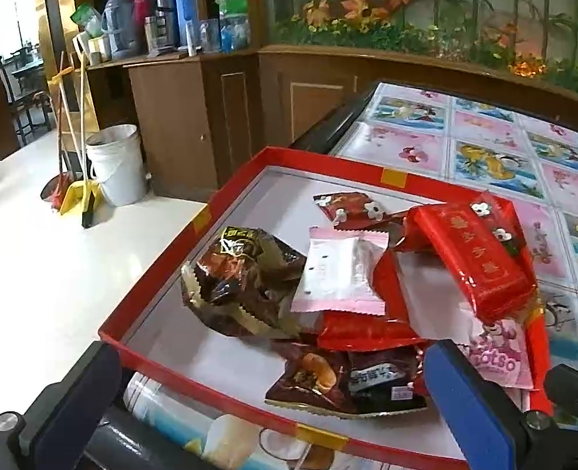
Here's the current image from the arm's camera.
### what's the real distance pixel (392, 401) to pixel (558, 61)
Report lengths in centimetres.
155.5 cm.

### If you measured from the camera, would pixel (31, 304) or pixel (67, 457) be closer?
Pixel (67, 457).

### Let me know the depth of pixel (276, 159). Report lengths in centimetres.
36.7 cm.

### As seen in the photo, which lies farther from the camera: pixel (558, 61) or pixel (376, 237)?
Pixel (558, 61).

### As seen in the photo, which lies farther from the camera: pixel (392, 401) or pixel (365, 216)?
Pixel (365, 216).

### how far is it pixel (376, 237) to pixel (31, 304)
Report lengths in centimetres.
151.8 cm.

